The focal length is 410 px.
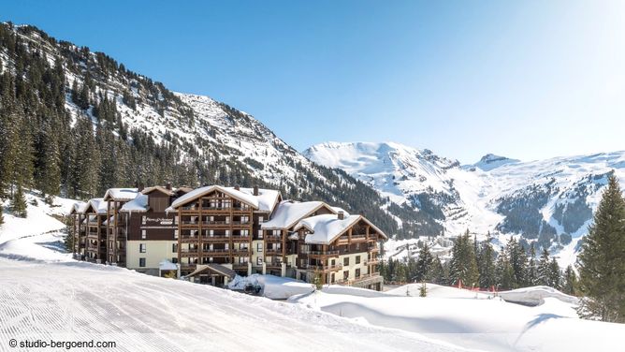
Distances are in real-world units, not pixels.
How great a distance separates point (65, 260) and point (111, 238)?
16.0 m

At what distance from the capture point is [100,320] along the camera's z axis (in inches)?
745

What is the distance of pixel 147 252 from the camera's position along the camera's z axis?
5916 cm

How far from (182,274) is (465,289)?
4228 centimetres

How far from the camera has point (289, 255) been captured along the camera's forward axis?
197ft

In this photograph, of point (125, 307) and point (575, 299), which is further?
point (575, 299)

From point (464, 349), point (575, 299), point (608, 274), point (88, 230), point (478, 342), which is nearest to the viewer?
point (464, 349)

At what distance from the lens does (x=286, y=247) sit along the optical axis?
6031 centimetres

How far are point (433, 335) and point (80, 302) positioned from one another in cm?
1899

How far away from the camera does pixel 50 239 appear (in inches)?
2808

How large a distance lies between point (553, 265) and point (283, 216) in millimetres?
54193

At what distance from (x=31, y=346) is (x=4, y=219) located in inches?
2669

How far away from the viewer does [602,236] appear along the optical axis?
38.3m

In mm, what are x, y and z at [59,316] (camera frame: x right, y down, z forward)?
(-11938, 6642, 19250)

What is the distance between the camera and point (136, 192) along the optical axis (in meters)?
63.8

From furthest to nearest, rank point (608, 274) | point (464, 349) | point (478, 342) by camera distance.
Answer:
point (608, 274) > point (478, 342) > point (464, 349)

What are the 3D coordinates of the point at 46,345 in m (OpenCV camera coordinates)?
(-9.60, 6.12, 14.72)

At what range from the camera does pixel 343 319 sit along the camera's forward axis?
20.4 m

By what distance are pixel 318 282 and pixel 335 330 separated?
859 inches

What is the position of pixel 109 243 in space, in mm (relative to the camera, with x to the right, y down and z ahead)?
(-31736, 10627, 63938)

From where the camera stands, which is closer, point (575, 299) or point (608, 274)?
point (608, 274)

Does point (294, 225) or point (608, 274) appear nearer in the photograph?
point (608, 274)

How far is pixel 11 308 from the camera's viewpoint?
2047cm
